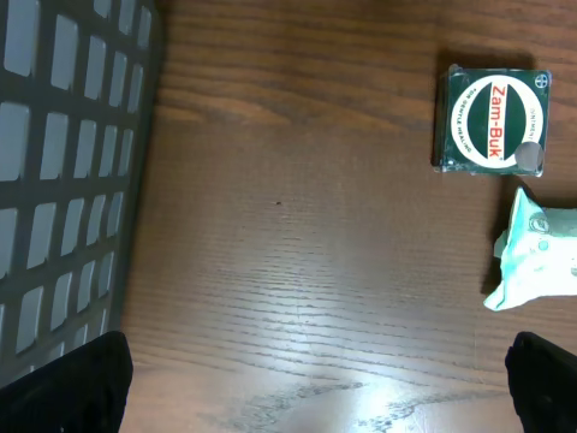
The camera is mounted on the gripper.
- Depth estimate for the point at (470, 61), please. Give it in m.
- 0.25 m
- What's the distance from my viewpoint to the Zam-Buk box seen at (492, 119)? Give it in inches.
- 9 in
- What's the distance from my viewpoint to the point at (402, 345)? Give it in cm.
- 27 cm
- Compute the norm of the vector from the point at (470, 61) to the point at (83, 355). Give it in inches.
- 10 in
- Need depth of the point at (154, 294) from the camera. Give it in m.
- 0.29 m
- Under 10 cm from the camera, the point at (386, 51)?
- No
